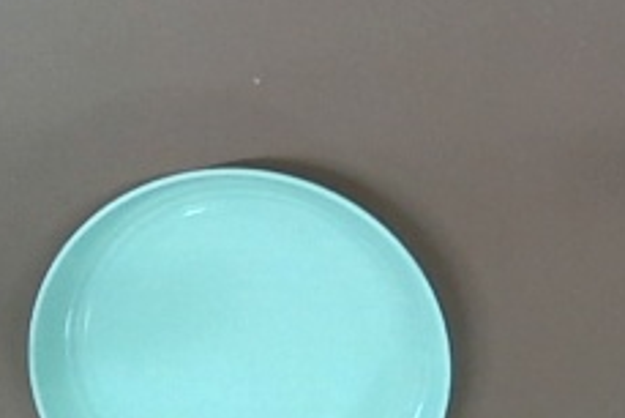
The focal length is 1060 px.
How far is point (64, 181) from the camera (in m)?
0.50
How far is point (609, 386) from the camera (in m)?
0.51
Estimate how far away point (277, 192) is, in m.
0.49
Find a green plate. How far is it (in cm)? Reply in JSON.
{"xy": [241, 361], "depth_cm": 51.2}
